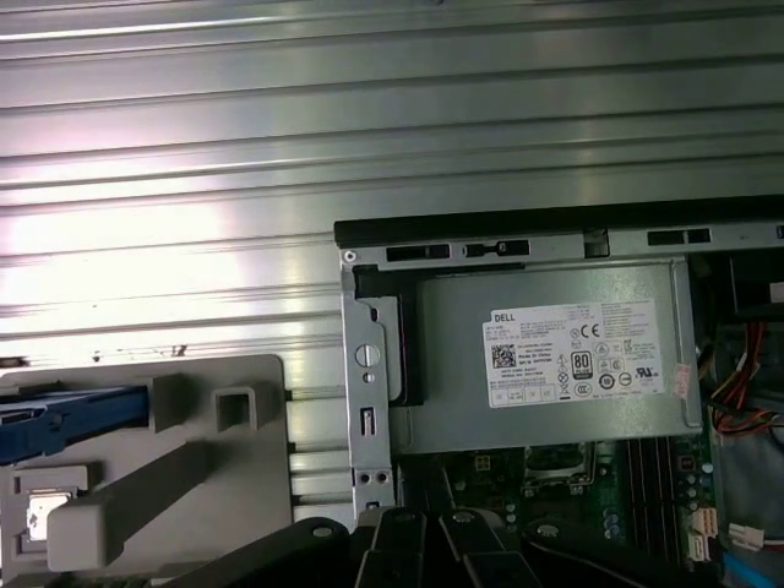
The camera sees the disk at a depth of 249 mm.
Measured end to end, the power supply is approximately 121 mm.
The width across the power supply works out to 80 mm.
